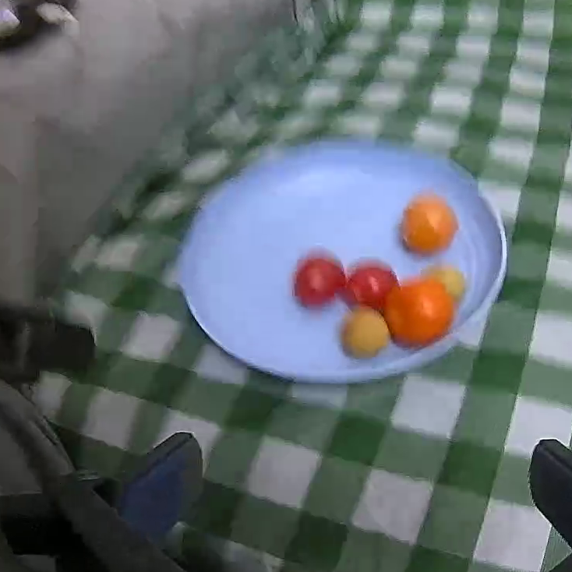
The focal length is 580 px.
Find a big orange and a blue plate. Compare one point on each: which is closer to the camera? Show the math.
Big orange: pixel (418, 311), depth ≈ 30.6 cm
Blue plate: pixel (248, 222), depth ≈ 38.7 cm
Compare the depths: 30.6 < 38.7
Closer: big orange
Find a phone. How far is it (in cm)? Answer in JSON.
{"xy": [14, 14], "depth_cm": 33.1}
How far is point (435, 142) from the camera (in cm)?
43.3
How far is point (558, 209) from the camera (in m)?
0.390
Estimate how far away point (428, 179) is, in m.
0.391
